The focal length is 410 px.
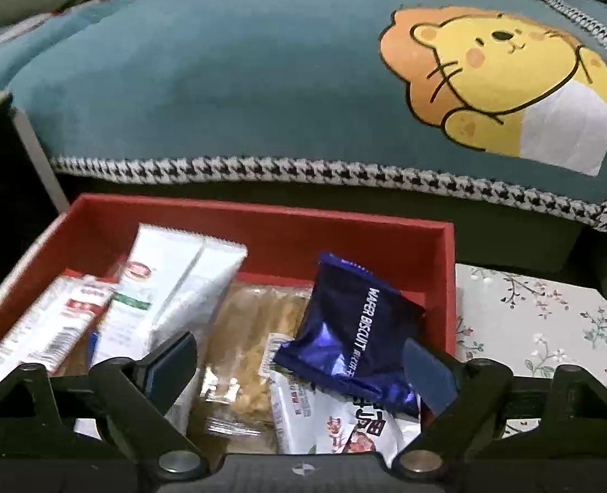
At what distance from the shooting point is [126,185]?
1.414 ft

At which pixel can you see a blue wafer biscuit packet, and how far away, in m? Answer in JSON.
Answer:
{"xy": [353, 336], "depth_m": 0.214}

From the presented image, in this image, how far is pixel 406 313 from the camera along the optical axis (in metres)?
0.243

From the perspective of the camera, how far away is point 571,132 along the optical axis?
0.991 feet

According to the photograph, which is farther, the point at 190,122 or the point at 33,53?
the point at 33,53

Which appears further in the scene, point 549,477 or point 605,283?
point 605,283

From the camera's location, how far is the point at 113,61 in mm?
382

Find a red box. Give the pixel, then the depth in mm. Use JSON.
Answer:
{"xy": [282, 227], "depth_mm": 272}

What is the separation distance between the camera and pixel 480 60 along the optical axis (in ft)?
0.993

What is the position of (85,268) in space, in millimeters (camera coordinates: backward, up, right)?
(-305, -18, -181)

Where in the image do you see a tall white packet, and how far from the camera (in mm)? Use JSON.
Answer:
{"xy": [172, 280], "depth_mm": 207}

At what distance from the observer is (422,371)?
0.389 feet

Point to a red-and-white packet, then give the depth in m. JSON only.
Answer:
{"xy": [52, 320], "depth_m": 0.226}

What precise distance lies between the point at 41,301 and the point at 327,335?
20.0 cm

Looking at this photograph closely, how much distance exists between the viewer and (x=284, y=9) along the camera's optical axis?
367 mm

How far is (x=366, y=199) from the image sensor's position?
408 millimetres

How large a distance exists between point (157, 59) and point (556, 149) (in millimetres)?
398

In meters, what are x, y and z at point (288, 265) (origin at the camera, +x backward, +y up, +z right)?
(-0.297, -0.014, -0.011)

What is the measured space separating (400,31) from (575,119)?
0.579 feet

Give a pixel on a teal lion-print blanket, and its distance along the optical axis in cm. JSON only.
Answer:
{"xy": [248, 85], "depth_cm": 35.7}

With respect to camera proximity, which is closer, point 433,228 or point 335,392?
point 335,392

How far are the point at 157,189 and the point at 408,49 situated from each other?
29.2 centimetres
